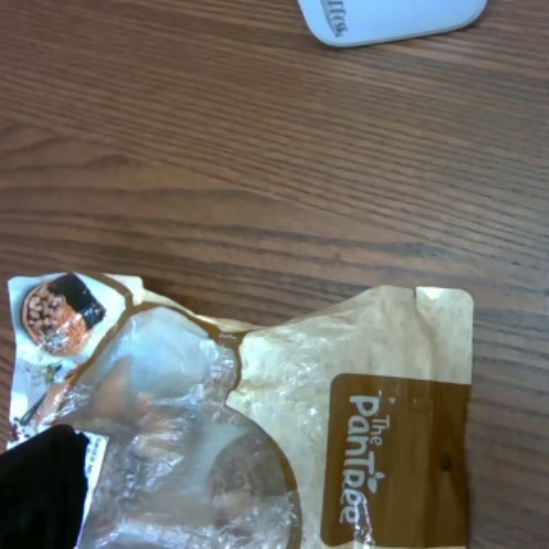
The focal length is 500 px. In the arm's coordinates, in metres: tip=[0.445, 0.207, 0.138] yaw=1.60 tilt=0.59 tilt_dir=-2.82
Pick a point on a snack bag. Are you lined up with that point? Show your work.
Snack bag: pixel (278, 429)
Going straight down, the gripper lands at: (401, 391)
Offset right in the picture ~ -0.052 m
Offset up in the picture ~ -0.017 m
Picture right, in the arm's axes = (cos(yaw), sin(yaw)) = (cos(1.60), sin(1.60)) = (-0.029, 1.000)
Picture up, in the arm's axes = (-sin(yaw), cos(yaw)) = (-1.000, -0.029)
Move = offset right * picture right + offset up * picture up = -0.052 * (-0.029, 1.000) + (-0.017) * (-1.000, -0.029) = (0.019, -0.052) m
Target = tip + move = (0.445, 0.207) + (0.019, -0.052) = (0.464, 0.155) m
Distance to move = sqrt(0.019**2 + (-0.052)**2) = 0.055 m
Lined up (within 0.02 m)? 0.055 >= 0.02, so no
